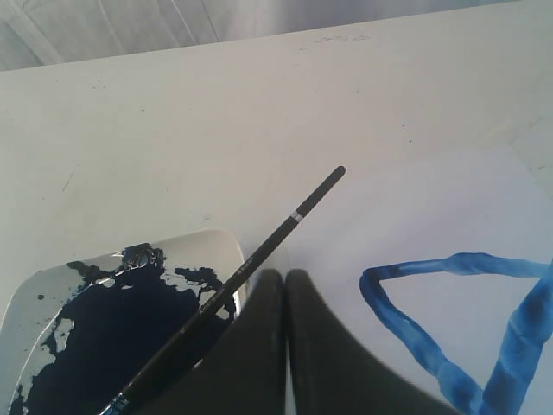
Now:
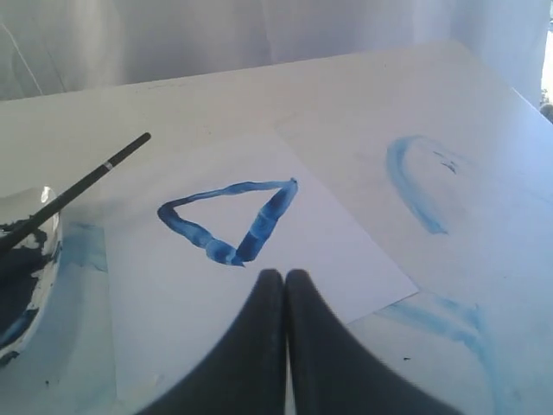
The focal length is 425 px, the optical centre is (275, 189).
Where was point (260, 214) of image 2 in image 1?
[512, 328]
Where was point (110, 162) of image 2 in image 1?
[298, 212]
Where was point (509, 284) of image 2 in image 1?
out of view
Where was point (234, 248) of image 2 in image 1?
[480, 388]
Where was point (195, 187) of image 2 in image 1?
[404, 246]
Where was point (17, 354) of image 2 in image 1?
out of view
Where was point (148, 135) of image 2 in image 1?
[341, 169]
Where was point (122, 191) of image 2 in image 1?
[308, 234]
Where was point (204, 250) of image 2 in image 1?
[435, 380]
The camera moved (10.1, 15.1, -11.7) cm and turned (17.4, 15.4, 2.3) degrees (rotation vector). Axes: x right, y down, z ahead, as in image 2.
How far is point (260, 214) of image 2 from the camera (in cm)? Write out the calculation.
Same point in image 1: (512, 328)
Lens distortion: small
Corrected for the turn = (512, 328) rotated by (-17.4, -15.4, -2.3) degrees = (409, 457)
Disparity in y = 457 - 214 = 243 px
Pixels from centre = 457 - 189 = 268 px
Depth = (focal length × move down - pixels from centre × move ahead) / disparity = (425 × 15.1 - 268 × (-11.7)) / 243 = (6417.5 - (-3135.6)) / 243 = 9553.1 / 243 = 39.3 cm
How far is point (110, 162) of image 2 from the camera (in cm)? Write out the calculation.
Same point in image 1: (298, 212)
Lens distortion: small
Corrected for the turn = (298, 212) rotated by (-17.4, -15.4, -2.3) degrees = (183, 352)
Disparity in y = 352 - 162 = 190 px
Pixels from centre = 352 - 189 = 163 px
Depth = (focal length × move down - pixels from centre × move ahead) / disparity = (425 × 15.1 - 163 × (-11.7)) / 190 = (6417.5 - (-1907.1)) / 190 = 8324.6 / 190 = 43.8 cm
